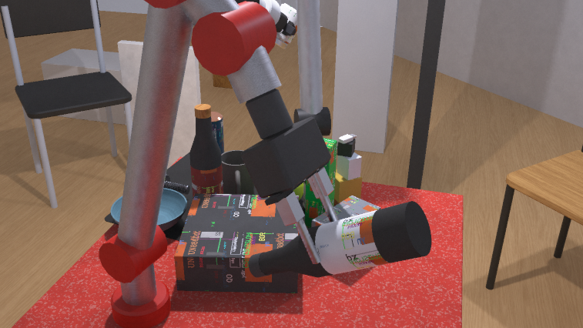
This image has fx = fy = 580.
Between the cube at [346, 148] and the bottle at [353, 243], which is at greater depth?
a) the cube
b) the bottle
a
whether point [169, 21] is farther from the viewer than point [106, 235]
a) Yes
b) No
b
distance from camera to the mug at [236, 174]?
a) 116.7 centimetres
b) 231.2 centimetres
a
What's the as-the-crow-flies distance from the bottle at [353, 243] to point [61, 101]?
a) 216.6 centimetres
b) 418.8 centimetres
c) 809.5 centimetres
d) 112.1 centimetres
a
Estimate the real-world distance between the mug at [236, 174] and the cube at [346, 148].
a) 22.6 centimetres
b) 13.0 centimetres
a
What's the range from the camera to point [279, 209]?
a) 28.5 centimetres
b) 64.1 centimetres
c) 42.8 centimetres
b
